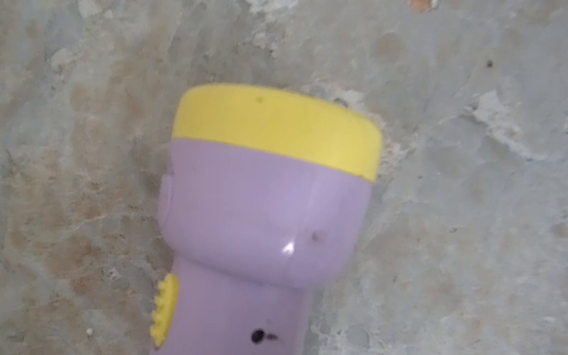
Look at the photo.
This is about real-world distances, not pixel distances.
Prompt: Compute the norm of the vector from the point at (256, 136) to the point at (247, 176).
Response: Best guess: 7 mm.

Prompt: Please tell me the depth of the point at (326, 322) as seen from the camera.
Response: Around 114 mm.

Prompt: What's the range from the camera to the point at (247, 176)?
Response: Somewhere near 72 mm.

